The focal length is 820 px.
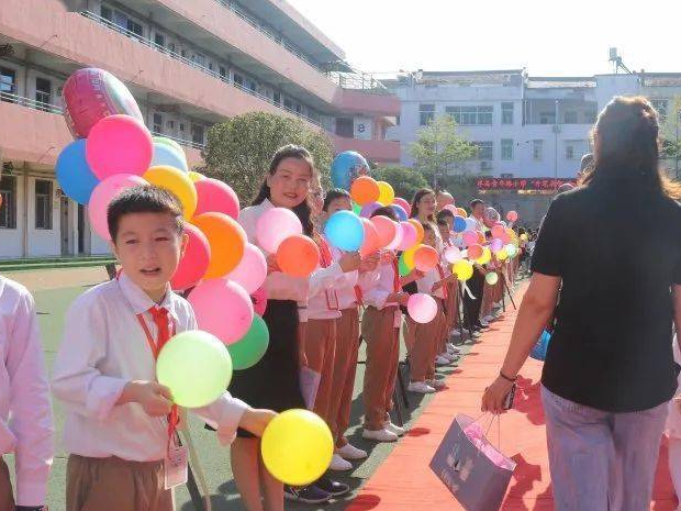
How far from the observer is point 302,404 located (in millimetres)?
3857

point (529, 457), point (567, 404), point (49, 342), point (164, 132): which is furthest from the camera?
point (164, 132)

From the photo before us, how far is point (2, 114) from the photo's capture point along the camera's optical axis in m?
18.8

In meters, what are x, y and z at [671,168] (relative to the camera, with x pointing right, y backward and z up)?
(18.99, -45.76, 4.98)

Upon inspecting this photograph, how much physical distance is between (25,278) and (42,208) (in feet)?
19.6

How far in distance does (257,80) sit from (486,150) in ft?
66.6

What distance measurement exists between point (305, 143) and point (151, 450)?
20503mm

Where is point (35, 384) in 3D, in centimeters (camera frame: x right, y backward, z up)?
(-78, -215, -33)

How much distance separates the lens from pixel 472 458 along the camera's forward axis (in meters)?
2.89

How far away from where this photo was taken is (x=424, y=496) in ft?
14.5

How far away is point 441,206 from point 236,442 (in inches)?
240

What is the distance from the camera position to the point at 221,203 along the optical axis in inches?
128

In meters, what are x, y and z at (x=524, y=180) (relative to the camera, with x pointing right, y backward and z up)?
(9.62, -42.16, 3.91)

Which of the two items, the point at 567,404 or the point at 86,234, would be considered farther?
the point at 86,234

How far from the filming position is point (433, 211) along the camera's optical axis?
302 inches

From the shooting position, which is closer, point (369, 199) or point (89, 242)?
point (369, 199)

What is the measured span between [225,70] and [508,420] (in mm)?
28696

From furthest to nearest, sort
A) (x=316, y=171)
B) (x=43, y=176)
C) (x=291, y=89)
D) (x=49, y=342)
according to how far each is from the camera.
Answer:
(x=291, y=89) → (x=43, y=176) → (x=49, y=342) → (x=316, y=171)

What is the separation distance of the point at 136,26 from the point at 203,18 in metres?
2.88

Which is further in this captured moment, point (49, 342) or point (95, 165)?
point (49, 342)

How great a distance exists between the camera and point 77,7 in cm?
2264

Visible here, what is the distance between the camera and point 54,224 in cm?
2337

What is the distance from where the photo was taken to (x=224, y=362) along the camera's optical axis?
210cm
